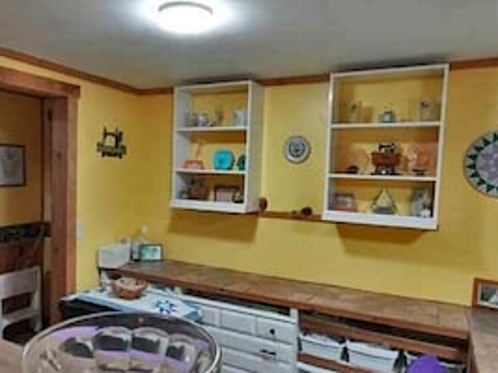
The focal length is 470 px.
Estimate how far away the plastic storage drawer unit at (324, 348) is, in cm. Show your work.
Opposite edges: (298, 341), (345, 350)
True size ≈ 26.2 cm
Size in the image = √((345 − 298)² + (350 − 341)²) = 48 px
Depth = focal length × true size / size in the image = 470 × 26.2 / 48 = 256.5 cm
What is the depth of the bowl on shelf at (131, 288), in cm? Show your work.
Opposite edges: (110, 285), (145, 291)
True size ≈ 22.7 cm
Size in the image = √((145 − 110)² + (291 − 285)²) = 36 px
Depth = focal length × true size / size in the image = 470 × 22.7 / 36 = 296.4 cm
